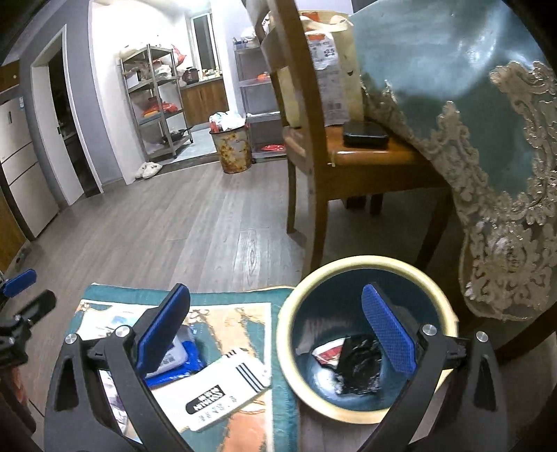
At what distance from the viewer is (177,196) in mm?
1221

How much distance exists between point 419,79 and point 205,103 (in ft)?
11.013

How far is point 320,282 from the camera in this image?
1.060ft

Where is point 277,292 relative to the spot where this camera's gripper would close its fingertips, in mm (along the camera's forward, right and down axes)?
(217, 1, 73)

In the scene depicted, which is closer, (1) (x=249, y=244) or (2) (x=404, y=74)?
(2) (x=404, y=74)

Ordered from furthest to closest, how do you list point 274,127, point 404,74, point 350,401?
point 274,127, point 350,401, point 404,74

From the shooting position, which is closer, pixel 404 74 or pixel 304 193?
pixel 404 74

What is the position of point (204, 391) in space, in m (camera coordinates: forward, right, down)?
(0.207, -0.094, 0.215)

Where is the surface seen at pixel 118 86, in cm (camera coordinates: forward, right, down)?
(127.6, -150.3, -134.6)

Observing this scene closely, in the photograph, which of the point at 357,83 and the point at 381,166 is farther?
the point at 357,83

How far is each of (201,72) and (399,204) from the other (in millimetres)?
3687

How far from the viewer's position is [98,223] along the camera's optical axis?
1136 mm

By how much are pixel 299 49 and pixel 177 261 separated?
2.608 feet

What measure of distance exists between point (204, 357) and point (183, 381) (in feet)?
0.174

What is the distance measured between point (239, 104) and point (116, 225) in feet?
3.740

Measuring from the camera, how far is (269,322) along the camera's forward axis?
11.78 inches

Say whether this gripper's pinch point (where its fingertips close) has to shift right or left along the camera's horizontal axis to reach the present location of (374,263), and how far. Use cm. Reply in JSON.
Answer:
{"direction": "right", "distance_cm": 16.2}

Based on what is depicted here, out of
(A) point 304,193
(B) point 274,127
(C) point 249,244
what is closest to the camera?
(C) point 249,244

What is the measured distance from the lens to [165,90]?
6.941 feet

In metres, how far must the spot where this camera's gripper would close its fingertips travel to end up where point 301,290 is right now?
0.190

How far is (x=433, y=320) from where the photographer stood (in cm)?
24.6

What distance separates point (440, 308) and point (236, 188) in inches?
43.47

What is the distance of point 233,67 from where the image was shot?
3.697ft

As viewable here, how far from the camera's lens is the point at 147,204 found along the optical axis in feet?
3.945

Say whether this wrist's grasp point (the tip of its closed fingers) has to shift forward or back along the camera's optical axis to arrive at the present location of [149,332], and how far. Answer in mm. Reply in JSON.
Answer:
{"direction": "back", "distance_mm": 61}

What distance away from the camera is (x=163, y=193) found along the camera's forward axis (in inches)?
50.73

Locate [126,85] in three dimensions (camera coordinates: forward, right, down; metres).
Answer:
(1.367, -1.485, -1.404)
